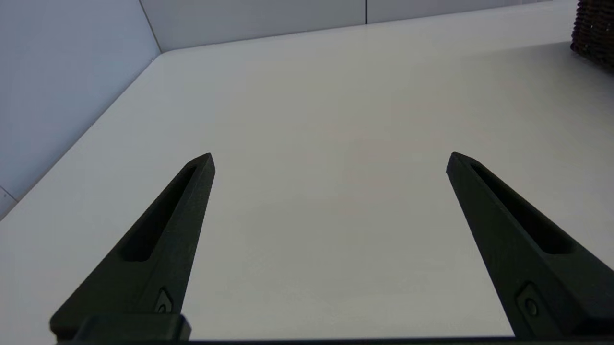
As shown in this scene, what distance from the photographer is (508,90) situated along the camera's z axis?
34.9 centimetres

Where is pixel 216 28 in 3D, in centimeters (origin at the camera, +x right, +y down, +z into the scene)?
(-17.9, -28.0, 57.9)

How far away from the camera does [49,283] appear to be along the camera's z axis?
0.224m

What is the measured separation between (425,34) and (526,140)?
30.0 centimetres

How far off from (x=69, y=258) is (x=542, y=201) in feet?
1.195

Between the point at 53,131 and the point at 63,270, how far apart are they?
0.674 ft

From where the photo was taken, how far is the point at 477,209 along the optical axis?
10.1cm

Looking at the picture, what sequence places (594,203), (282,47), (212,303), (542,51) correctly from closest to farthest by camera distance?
(212,303) → (594,203) → (542,51) → (282,47)

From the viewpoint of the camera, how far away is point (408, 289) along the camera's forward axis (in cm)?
19.0

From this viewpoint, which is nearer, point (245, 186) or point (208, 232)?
point (208, 232)

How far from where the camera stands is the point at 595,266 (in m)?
0.069

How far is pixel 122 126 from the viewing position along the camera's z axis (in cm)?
39.1

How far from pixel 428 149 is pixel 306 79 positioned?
0.696 ft

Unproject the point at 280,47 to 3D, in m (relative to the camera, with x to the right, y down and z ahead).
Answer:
(-0.055, -0.226, 0.539)

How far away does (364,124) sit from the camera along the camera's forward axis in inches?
13.01

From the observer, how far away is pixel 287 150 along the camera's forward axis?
312 millimetres

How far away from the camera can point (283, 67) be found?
0.471m

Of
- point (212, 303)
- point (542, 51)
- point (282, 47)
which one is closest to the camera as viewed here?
point (212, 303)

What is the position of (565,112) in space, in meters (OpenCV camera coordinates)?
(0.254, -0.065, 0.307)

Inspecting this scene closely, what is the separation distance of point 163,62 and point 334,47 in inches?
12.23

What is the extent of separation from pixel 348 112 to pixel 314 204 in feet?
0.471

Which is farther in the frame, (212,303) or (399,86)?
(399,86)

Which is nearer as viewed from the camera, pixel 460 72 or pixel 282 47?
pixel 460 72
